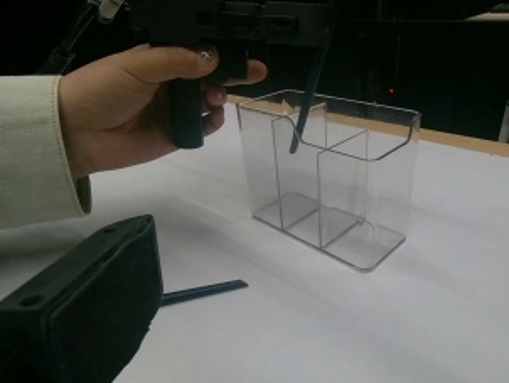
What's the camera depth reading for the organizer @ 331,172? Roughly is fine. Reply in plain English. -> Looks like 24 centimetres.
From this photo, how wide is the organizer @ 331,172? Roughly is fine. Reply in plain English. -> 13 centimetres or so.
